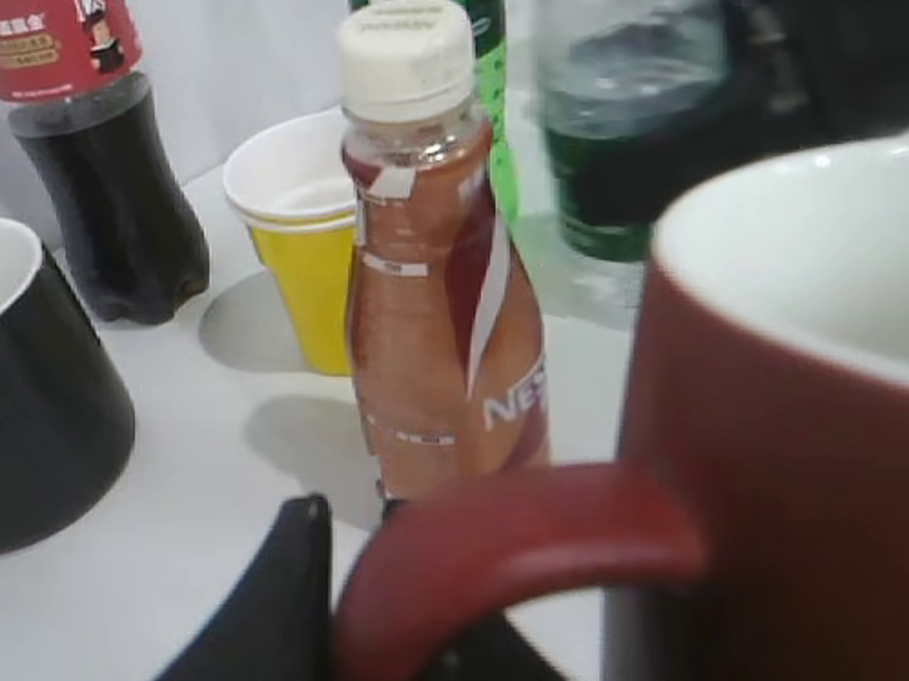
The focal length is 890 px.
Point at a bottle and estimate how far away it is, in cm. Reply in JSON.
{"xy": [445, 312], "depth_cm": 22.1}
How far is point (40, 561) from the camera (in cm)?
30.2
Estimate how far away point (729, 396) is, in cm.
7.2
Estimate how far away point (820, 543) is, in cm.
6.7
